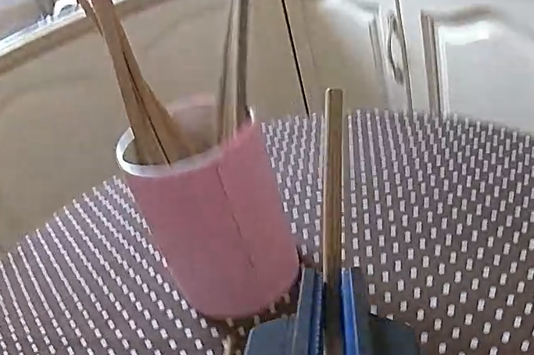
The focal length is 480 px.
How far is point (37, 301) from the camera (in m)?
0.314
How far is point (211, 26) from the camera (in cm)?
105.6
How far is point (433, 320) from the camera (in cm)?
25.5
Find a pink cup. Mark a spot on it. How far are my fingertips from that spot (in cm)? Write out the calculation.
Where the fingertips would meet: at (335, 293), depth: about 12.9 cm
Pink cup: at (213, 211), depth: about 23.9 cm
Ahead = object depth - fingertip depth = 23.9 - 12.9 = 11.0 cm
Right of the fingertips: about -6.1 cm
Down from the fingertips: about -1.1 cm
Distance = sqrt(ahead^2 + right^2 + down^2) = sqrt(11.0^2 + (-6.1)^2 + (-1.1)^2) = 12.6 cm
